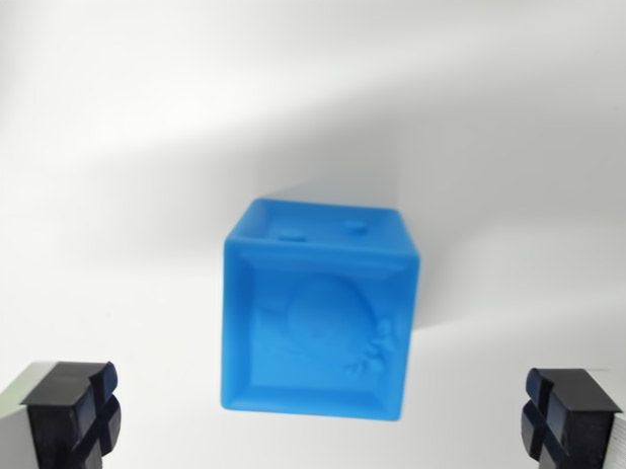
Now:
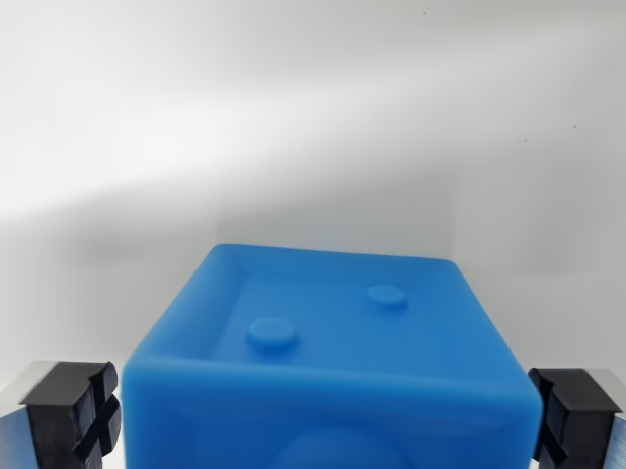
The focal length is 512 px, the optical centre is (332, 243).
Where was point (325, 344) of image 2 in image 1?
[319, 239]
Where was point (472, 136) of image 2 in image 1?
[408, 134]
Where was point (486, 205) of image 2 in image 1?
[418, 176]
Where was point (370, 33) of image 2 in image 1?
[346, 75]
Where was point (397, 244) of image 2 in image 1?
[364, 200]
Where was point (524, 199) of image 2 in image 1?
[440, 172]
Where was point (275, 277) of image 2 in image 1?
[291, 214]
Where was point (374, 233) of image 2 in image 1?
[350, 193]
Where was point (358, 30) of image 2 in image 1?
[339, 73]
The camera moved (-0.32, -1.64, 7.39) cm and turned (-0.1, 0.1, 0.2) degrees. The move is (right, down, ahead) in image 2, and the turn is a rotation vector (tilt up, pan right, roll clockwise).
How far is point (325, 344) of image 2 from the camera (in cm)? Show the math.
Match in image 1: (319, 239)
Lens distortion: small
Corrected for the turn = (319, 239) rotated by (0.1, -0.1, -0.2) degrees = (318, 238)
Shift in y = 238 − 344 = -106 px
Pixels from centre = 238 − 243 = -5 px
Depth = (focal length × move down − pixels from centre × move ahead) / shift = (512 × (-1.64) − (-5) × 7.39) / (-106) = (-839.68 − (-36.95)) / (-106) = -802.73 / (-106) = 7.6 cm
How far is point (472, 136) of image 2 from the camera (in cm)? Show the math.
Match in image 1: (408, 134)
Lens distortion: small
Corrected for the turn = (408, 134) rotated by (0.1, -0.1, -0.2) degrees = (407, 133)
Shift in x = 407 − 472 = -65 px
Pixels from centre = 407 − 332 = 75 px
Depth = (focal length × move right − pixels from centre × move ahead) / shift = (512 × (-0.32) − 75 × 7.39) / (-65) = (-163.84 − 554.25) / (-65) = -718.09 / (-65) = 11.0 cm
